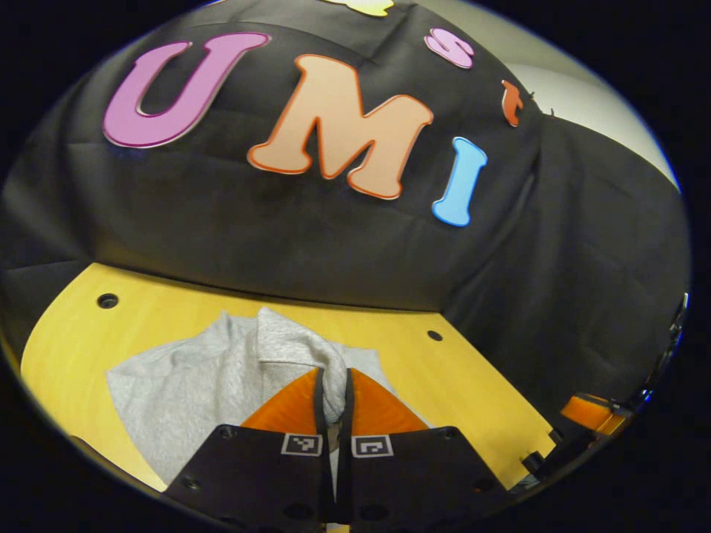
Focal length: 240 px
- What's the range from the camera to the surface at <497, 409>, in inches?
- Looking through the camera, the surface at <497, 409> is about 15.9 inches away.
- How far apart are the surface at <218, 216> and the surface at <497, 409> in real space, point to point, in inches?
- Taking depth into account, the surface at <218, 216> and the surface at <497, 409> are 31.2 inches apart.
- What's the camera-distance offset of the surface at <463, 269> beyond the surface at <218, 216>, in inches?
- Behind the surface at <218, 216>, at a greater camera distance, sits the surface at <463, 269>, by 11.8 inches.
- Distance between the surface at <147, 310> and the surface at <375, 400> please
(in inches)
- The surface at <375, 400> lies at a distance from the surface at <147, 310> of about 18.0 inches.
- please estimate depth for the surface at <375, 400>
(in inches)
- The distance from the camera to the surface at <375, 400> is 3.8 inches.
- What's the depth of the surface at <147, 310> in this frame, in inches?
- The camera sees the surface at <147, 310> at a depth of 12.3 inches.
